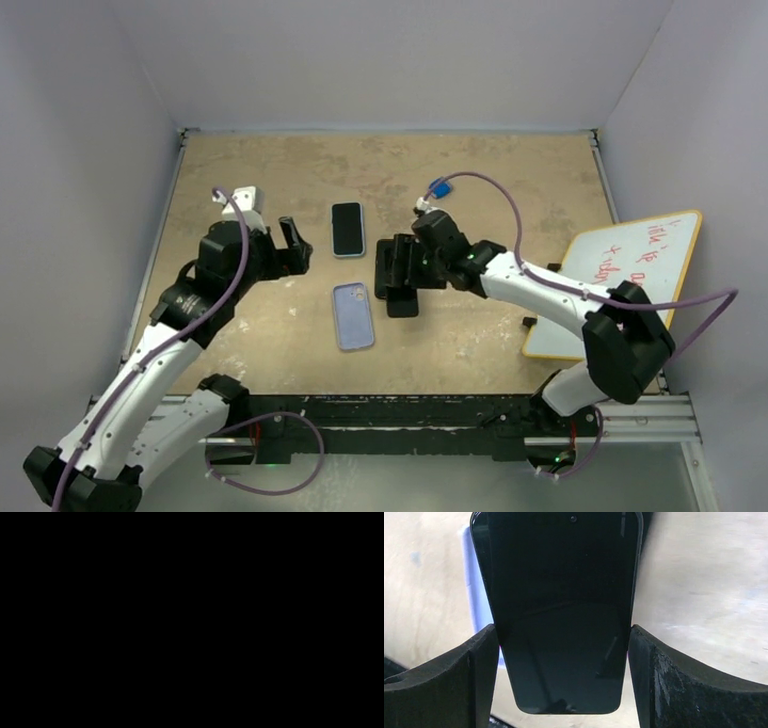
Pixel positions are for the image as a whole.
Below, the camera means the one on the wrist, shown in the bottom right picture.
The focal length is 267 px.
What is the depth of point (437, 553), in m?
0.293
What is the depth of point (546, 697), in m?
0.171
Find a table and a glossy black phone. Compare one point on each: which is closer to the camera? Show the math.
Table: pixel (732, 573), depth ≈ 18.0 cm
Glossy black phone: pixel (562, 586), depth ≈ 12.4 cm
Comparison: 12.4 < 18.0
Answer: glossy black phone
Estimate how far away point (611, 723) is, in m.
0.264
